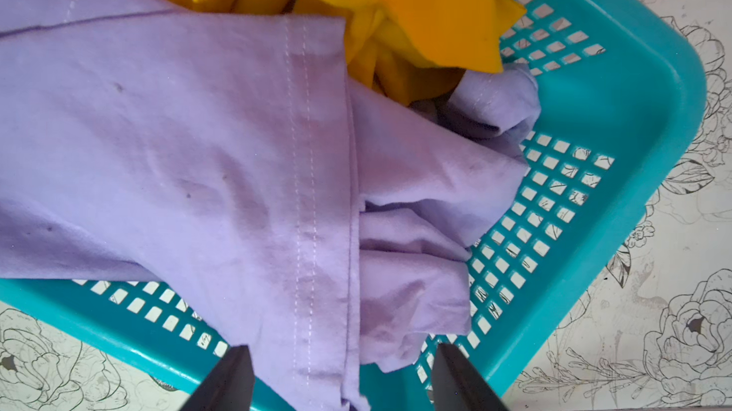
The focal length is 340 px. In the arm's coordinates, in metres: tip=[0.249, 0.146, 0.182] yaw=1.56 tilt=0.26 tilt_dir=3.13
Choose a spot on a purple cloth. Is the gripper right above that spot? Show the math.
Purple cloth: at (103, 134)
Spot straight below the gripper: (344, 286)
Gap right in the image: about -0.091 m
Gap up in the image: about 0.057 m
Image right, in the arm's axes = (cos(yaw), sin(yaw)) = (cos(1.56), sin(1.56)) = (0.011, 1.000)
Image up, in the arm's axes = (-sin(yaw), cos(yaw)) = (-1.000, 0.011)
Move = gap right * image right + gap up * image up = -0.091 * (0.011, 1.000) + 0.057 * (-1.000, 0.011) = (-0.058, -0.090) m
New position = tip + move = (0.249, 0.146) + (-0.058, -0.090) = (0.191, 0.056) m
Distance to move = sqrt((-0.058)^2 + (-0.090)^2) = 0.107 m
Lined up (within 0.02 m)? 0.107 >= 0.02, so no
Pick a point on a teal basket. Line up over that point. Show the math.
Teal basket: at (621, 80)
Spot straight below the gripper: (344, 286)
Gap right in the image: about 0.135 m
Gap up in the image: about 0.079 m
Image right, in the arm's axes = (cos(yaw), sin(yaw)) = (cos(1.56), sin(1.56)) = (0.011, 1.000)
Image up, in the arm's axes = (-sin(yaw), cos(yaw)) = (-1.000, 0.011)
Move = gap right * image right + gap up * image up = 0.135 * (0.011, 1.000) + 0.079 * (-1.000, 0.011) = (-0.078, 0.136) m
New position = tip + move = (0.249, 0.146) + (-0.078, 0.136) = (0.171, 0.282) m
Distance to move = sqrt((-0.078)^2 + 0.136^2) = 0.157 m
Lined up to begin with (within 0.02 m)? 0.157 >= 0.02, so no
